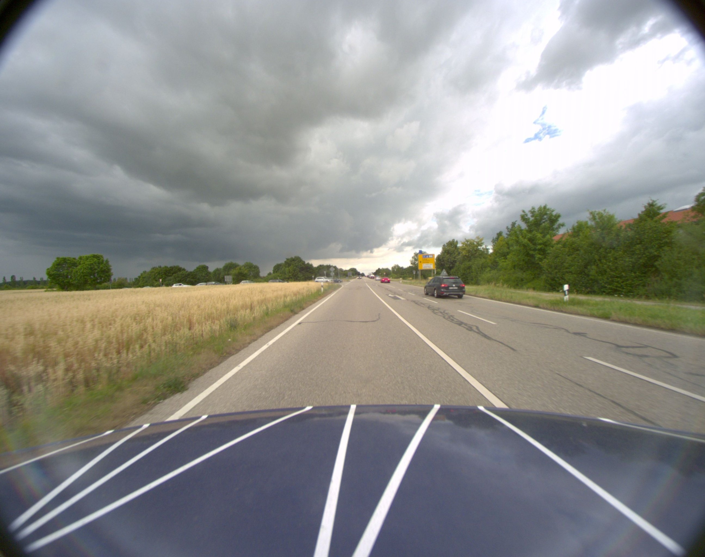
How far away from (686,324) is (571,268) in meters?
14.2

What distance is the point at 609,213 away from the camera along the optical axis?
60.7 feet

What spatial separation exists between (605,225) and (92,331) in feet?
92.2

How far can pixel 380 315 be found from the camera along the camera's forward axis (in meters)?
10.3

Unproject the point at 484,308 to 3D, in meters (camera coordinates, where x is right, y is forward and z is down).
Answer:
(6.61, 12.56, 1.36)

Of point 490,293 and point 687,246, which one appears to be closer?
point 687,246

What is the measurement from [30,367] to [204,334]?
2810mm

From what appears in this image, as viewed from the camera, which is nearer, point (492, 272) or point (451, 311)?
point (451, 311)

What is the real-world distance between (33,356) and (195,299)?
16.3 ft

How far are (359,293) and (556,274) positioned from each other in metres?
16.1

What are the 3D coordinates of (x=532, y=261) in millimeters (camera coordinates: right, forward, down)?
(17517, 24246, -1963)

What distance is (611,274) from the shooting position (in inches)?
606

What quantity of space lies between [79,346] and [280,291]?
469 inches

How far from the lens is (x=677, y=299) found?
40.2 ft

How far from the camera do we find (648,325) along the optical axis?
23.1 ft

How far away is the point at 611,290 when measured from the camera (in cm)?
1526

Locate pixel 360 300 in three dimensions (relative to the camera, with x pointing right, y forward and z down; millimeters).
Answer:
(460, 16668, 1276)

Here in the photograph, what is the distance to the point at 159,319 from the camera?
6269 mm

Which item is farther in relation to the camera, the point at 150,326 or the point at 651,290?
the point at 651,290

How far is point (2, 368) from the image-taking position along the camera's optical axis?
3298 millimetres

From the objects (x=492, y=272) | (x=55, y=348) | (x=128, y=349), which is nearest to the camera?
(x=55, y=348)

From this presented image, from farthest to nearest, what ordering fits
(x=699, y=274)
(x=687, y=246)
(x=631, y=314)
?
(x=687, y=246), (x=699, y=274), (x=631, y=314)

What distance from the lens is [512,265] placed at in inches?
1152
